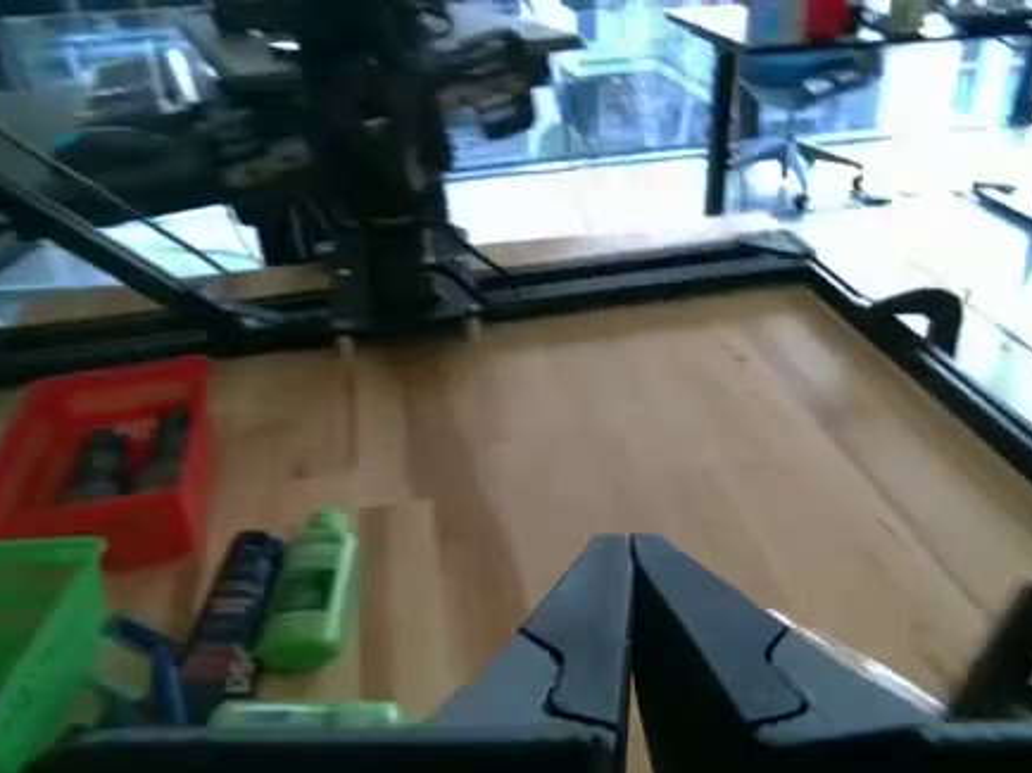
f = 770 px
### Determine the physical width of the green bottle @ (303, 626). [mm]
37 millimetres

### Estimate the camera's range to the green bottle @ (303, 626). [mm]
367 millimetres

